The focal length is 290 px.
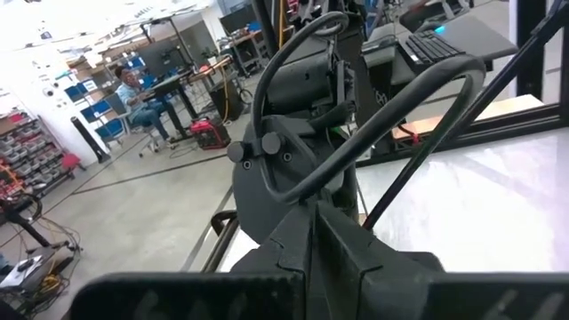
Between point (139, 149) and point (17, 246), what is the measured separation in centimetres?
239.8

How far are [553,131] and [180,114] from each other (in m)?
4.785

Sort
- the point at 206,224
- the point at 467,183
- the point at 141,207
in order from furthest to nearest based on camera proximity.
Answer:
the point at 141,207
the point at 206,224
the point at 467,183

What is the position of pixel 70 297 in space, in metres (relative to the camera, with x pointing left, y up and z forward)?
(1.736, -1.080, 2.285)

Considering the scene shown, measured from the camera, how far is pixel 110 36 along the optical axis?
16.363ft

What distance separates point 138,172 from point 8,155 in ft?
7.142

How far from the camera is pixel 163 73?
399.1 centimetres

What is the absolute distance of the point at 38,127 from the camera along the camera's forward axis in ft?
15.944

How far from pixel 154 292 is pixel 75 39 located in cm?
659.3

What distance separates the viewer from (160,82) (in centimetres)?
408.6

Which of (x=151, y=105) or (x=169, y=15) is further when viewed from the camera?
(x=169, y=15)

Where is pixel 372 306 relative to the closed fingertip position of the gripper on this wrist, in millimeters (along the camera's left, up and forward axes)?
(-6, -7, -57)

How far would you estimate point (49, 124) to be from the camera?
4984 mm

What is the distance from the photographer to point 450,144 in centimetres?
64.5

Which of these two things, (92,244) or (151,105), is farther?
(151,105)

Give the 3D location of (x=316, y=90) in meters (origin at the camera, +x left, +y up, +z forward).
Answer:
(-0.023, 0.059, 0.233)

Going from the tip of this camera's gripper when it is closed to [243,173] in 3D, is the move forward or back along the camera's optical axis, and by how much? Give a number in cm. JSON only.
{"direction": "forward", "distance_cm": 7.1}

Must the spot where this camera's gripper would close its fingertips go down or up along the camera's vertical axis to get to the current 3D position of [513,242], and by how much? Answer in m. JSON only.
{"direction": "down", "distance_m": 0.096}

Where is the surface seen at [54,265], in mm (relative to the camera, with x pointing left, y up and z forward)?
(2197, -971, 2693)

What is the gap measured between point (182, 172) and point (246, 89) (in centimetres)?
206.3

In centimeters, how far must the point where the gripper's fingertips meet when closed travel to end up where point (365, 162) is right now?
63.3

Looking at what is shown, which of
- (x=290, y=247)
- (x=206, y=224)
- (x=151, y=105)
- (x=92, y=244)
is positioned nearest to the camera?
(x=290, y=247)

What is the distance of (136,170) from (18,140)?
2.109 metres

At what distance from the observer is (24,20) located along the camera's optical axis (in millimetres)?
4602

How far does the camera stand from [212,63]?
489.1 cm

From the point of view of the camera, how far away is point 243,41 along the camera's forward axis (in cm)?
524.4
